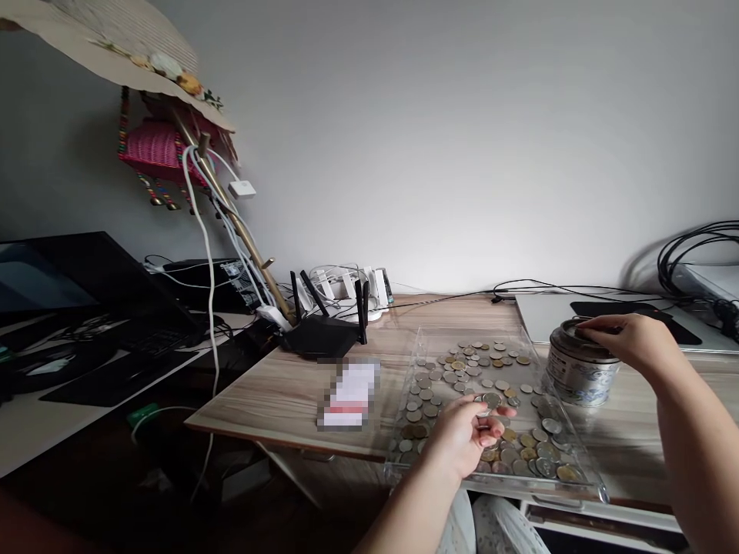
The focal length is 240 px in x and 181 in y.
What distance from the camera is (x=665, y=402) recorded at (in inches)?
7.73

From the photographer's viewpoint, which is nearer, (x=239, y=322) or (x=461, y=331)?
(x=461, y=331)

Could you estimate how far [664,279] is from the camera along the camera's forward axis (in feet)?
1.684

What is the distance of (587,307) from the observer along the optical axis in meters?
0.548

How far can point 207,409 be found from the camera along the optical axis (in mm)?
537

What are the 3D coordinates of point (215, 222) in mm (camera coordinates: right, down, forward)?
(-541, -262, 996)

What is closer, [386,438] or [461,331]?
[386,438]

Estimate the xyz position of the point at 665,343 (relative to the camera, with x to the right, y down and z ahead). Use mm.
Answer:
(328, 100, 209)

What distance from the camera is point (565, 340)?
0.304m

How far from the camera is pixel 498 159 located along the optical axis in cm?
110.0

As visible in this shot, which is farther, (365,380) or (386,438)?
(365,380)

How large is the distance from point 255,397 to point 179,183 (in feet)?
2.596

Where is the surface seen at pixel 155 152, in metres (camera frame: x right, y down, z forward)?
(-0.494, -0.395, 0.677)

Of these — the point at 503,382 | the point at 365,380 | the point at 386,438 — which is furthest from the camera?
the point at 365,380

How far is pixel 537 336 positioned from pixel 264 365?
0.635 meters

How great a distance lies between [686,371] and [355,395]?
463 millimetres

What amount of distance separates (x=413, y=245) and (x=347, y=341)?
2.703 feet

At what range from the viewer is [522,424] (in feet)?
1.048

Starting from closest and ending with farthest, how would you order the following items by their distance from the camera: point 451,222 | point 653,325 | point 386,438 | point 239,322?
point 653,325, point 386,438, point 239,322, point 451,222

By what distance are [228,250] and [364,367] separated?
0.861m

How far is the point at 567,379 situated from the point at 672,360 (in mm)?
153

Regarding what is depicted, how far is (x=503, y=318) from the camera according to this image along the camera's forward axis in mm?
610

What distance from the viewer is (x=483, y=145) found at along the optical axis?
1.099 m
